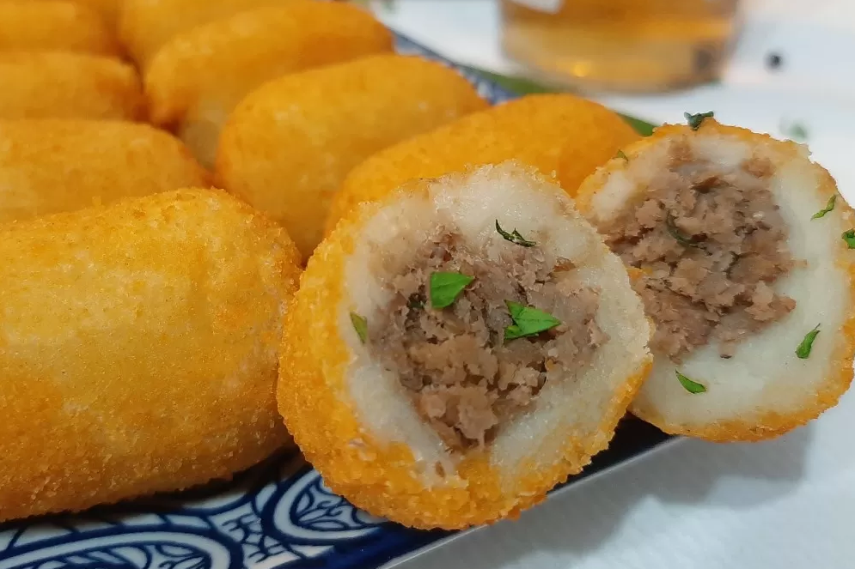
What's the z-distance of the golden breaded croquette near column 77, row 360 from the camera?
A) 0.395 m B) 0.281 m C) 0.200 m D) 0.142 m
C
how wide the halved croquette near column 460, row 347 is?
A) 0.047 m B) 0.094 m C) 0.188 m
A
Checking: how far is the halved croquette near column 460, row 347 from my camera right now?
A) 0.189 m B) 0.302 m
A
